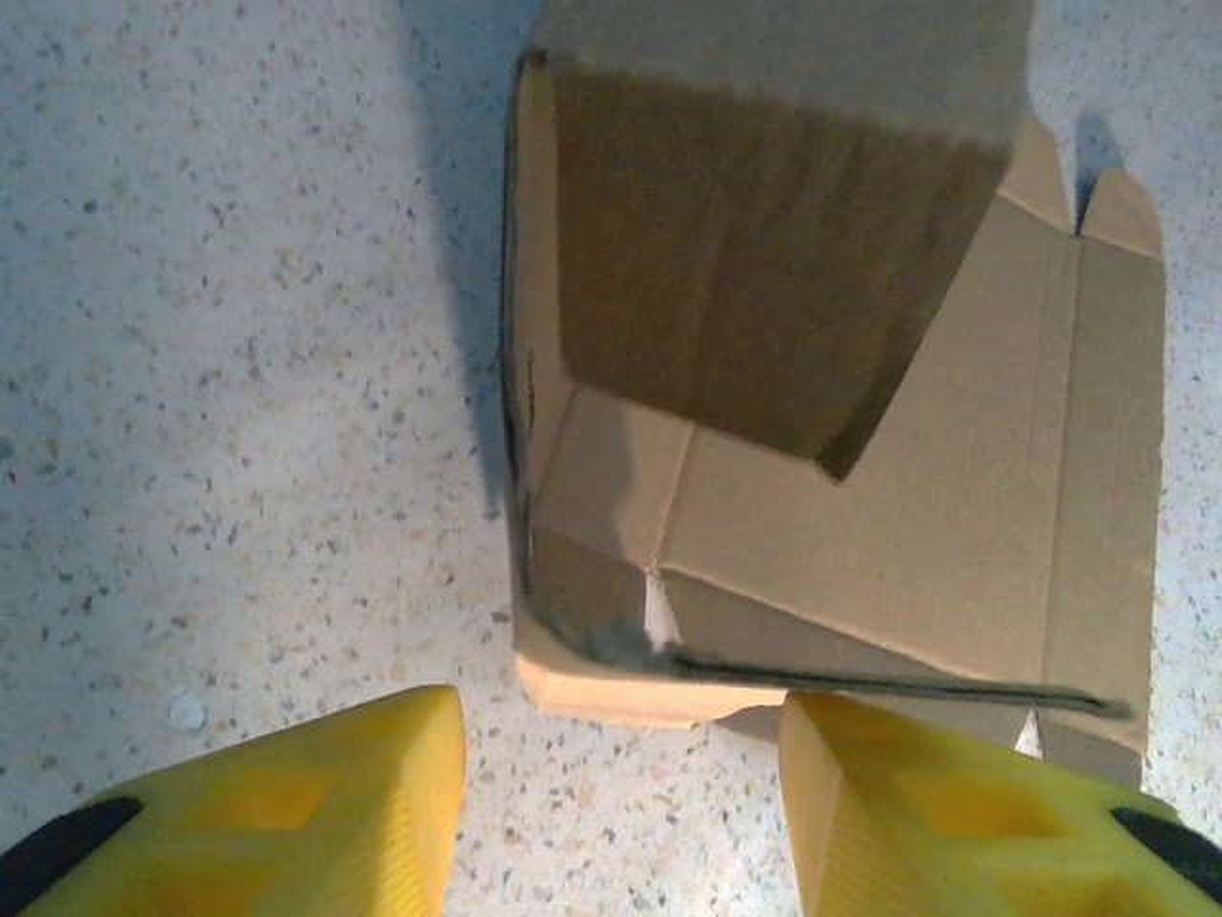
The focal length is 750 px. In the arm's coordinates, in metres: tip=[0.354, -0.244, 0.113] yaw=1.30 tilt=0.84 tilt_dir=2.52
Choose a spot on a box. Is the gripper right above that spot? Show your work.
Box: at (930, 505)
Going straight down, the gripper lands at: (482, 709)
Error right in the image ≈ 0.143 m
Error up in the image ≈ 0.062 m
Image right, in the arm's axes = (cos(yaw), sin(yaw)) = (cos(1.30), sin(1.30)) = (0.267, 0.964)
Image up, in the arm's axes = (-sin(yaw), cos(yaw)) = (-0.964, 0.267)
Move = error right · image right + error up · image up = 0.143 · (0.267, 0.964) + 0.062 · (-0.964, 0.267) = (-0.022, 0.154) m
Target = tip + move = (0.354, -0.244) + (-0.022, 0.154) = (0.332, -0.090) m
Distance to move = √((-0.022)² + 0.154²) = 0.156 m
Lined up (within 0.02 m)? 0.156 ≥ 0.02, so no
